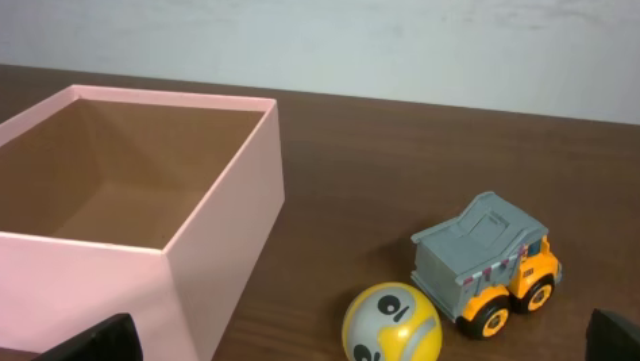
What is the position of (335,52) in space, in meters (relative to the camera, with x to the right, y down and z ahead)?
(0.023, -0.181, 0.616)

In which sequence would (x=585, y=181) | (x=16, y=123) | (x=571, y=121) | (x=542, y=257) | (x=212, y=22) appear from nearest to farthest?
(x=542, y=257)
(x=16, y=123)
(x=585, y=181)
(x=571, y=121)
(x=212, y=22)

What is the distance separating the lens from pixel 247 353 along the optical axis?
28.3cm

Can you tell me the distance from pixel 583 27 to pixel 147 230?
0.543 metres

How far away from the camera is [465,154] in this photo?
486mm

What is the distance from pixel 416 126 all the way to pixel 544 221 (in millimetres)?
211

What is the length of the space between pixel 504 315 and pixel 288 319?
0.471ft

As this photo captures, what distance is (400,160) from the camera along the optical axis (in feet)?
1.564

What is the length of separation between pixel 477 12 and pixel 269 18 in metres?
0.280

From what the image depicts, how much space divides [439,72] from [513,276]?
1.266 feet

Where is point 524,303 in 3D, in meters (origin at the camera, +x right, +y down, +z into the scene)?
(0.138, 0.083, 0.285)

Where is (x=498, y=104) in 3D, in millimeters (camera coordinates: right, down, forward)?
(251, -106, 594)

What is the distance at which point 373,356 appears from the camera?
235mm

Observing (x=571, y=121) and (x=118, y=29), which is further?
(x=118, y=29)

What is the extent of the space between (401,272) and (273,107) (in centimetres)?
16.6

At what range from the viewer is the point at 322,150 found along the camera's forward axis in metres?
0.498

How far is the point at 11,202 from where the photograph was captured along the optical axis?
34.2 centimetres

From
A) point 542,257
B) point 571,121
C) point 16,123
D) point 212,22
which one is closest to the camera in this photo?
point 542,257

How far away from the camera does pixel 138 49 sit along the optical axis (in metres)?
0.691

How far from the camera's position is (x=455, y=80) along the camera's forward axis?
59.3cm

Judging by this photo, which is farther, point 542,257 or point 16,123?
point 16,123

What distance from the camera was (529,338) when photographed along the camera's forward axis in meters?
0.281

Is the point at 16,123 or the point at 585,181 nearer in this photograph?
the point at 16,123
